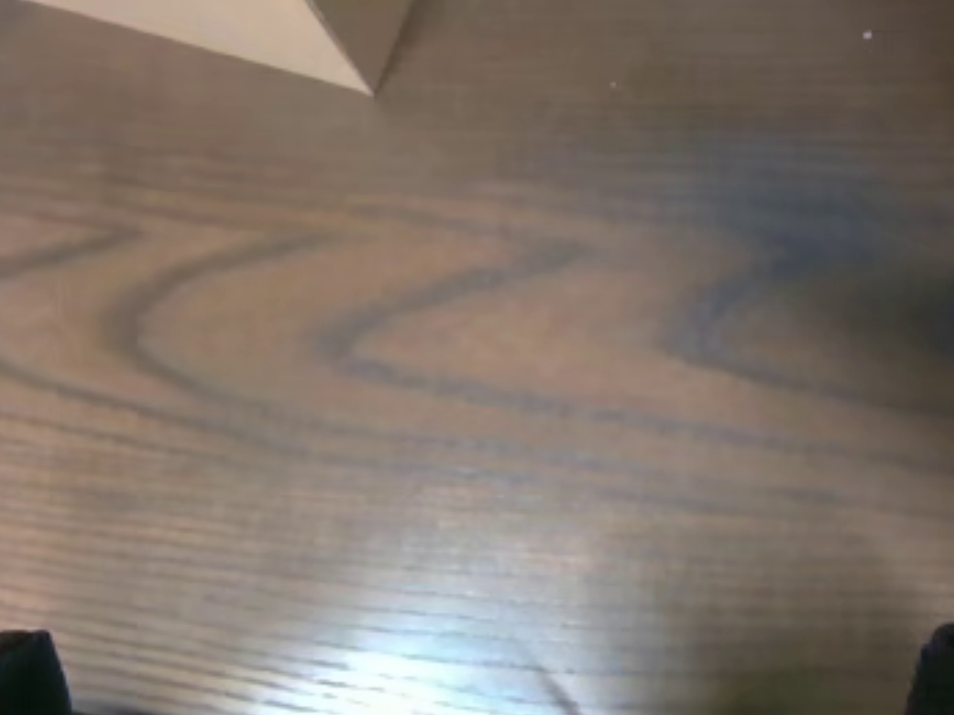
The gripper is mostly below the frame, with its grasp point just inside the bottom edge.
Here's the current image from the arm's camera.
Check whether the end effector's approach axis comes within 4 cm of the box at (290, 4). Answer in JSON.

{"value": false}

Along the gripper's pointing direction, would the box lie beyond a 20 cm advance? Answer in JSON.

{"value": true}

